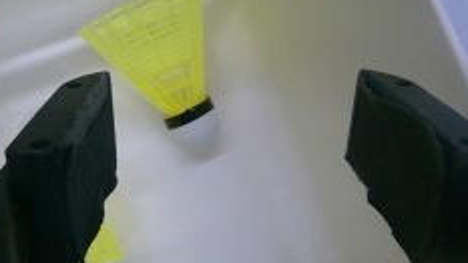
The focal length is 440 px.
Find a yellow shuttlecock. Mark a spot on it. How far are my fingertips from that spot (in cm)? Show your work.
Where the fingertips would meet: at (222, 101), depth ≈ 10.8 cm
Yellow shuttlecock: at (163, 61), depth ≈ 21.4 cm
Forward = object depth − fingertip depth = 21.4 − 10.8 = 10.6 cm
Right of the fingertips ≈ -2.4 cm
Down from the fingertips ≈ -2.5 cm
Distance = √(forward² + right² + down²) = √(10.6² + (-2.4)² + (-2.5)²) = 11.2 cm
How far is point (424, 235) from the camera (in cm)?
8.2
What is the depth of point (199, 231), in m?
0.234
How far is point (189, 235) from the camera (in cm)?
23.3
